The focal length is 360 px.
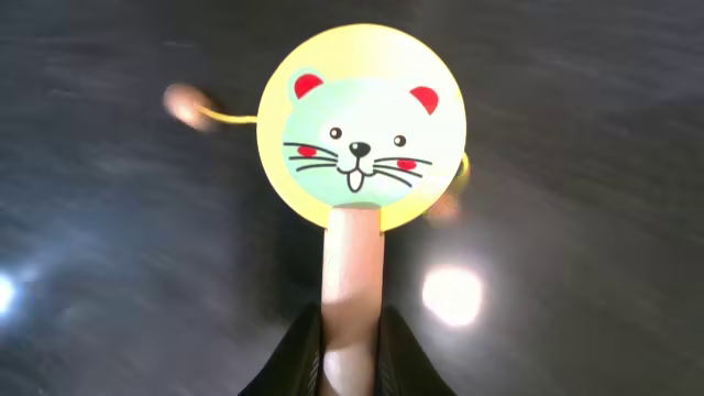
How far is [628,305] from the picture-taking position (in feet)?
0.435

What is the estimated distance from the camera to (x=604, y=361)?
0.438ft

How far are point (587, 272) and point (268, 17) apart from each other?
0.147m

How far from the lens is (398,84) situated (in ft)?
0.260

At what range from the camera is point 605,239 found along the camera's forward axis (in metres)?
0.131

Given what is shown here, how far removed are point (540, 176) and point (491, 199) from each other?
20mm

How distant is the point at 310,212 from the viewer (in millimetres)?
84

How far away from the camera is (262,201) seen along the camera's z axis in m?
0.129

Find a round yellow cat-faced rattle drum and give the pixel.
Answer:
(361, 132)

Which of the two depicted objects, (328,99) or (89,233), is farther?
(89,233)

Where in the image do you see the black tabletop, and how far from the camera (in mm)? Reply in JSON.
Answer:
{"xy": [110, 275], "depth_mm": 130}

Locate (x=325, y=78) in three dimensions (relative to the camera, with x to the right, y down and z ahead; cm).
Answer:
(-0.6, -2.7, 7.9)

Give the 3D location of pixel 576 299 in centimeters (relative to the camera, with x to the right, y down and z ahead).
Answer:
(8.4, 3.6, 13.2)

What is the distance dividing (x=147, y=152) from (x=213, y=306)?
6.0 centimetres

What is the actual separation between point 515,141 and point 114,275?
15.3cm

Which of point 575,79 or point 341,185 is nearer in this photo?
point 341,185

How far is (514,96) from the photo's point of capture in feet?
0.419

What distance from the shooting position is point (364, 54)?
7.9 cm

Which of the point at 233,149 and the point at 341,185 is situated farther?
the point at 233,149
